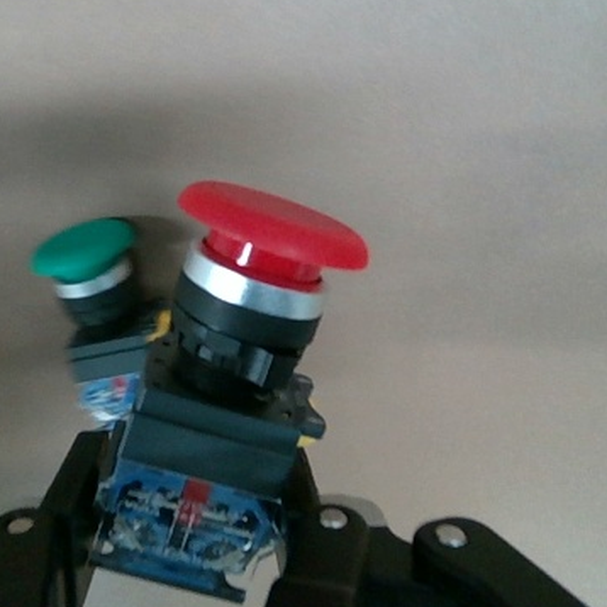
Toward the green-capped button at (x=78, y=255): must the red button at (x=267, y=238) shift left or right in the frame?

left

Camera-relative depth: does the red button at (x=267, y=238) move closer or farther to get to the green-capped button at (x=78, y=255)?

farther

